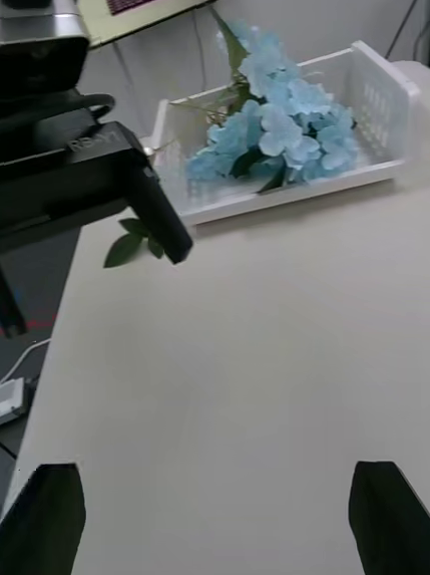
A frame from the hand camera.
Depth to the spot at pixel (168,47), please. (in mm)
1914 millimeters

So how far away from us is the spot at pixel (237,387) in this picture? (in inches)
16.1 inches

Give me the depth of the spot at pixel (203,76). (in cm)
202.0 centimeters

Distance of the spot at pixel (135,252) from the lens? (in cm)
62.1 centimeters

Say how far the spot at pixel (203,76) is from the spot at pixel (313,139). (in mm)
1747 millimeters

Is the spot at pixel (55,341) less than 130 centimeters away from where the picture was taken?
Yes

